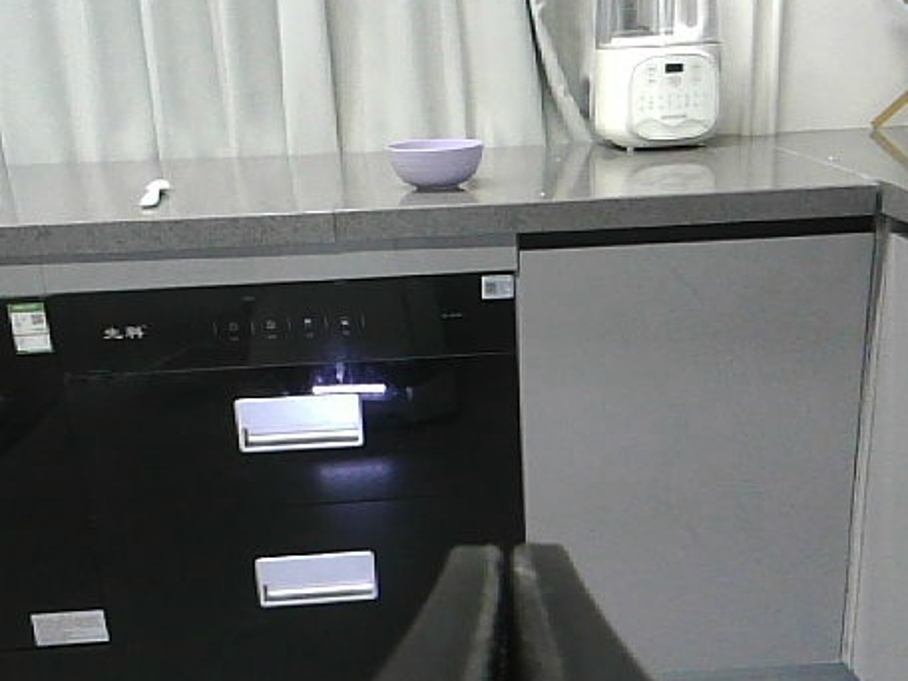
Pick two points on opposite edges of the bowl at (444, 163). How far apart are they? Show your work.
Actual size ~ 11.3 cm
Endpoints: (393, 163), (478, 163)
Size in the image = 478 - 393 = 85 px
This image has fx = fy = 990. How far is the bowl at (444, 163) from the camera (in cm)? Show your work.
Distance from the camera = focal length * actual size / size in the image = 990 * 11.3 / 85 = 131.6 cm
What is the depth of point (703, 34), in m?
1.626
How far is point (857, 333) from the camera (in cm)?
131.4
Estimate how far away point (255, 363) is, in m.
1.296
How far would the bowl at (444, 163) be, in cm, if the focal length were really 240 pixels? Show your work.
Distance from the camera = focal length * actual size / size in the image = 240 * 11.3 / 85 = 31.9 cm
